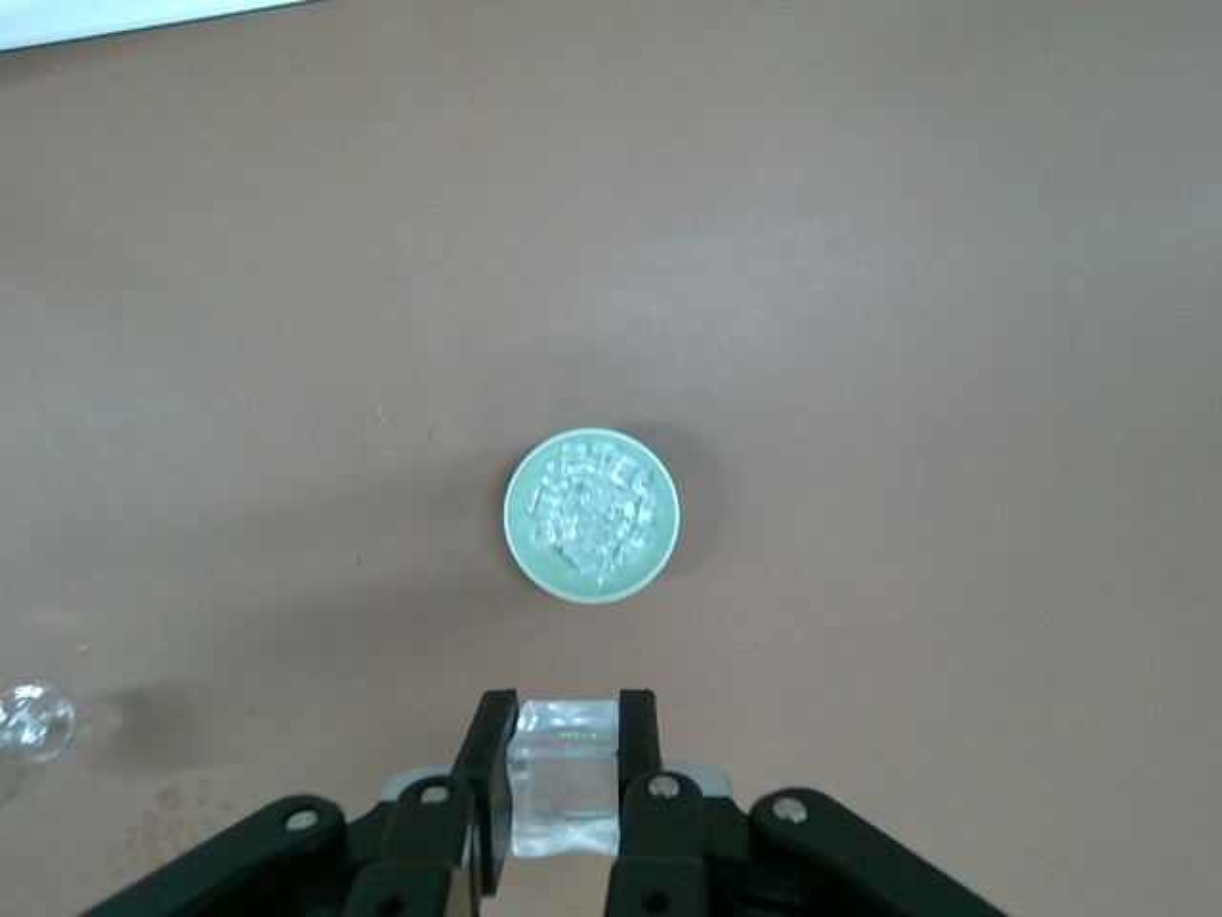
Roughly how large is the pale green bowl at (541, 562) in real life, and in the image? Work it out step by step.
Real span: about 13.7 cm
Edges: (591, 428), (591, 602)
Span in the image = 602 - 428 = 174 px
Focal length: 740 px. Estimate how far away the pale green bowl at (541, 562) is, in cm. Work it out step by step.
Distance from the camera = focal length * real span / span in the image = 740 * 13.7 / 174 = 58.3 cm
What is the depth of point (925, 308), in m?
0.589
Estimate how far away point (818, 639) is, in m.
0.622
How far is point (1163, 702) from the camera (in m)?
0.627
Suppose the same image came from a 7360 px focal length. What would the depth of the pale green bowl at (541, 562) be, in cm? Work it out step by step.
Distance from the camera = focal length * real span / span in the image = 7360 * 13.7 / 174 = 579.5 cm
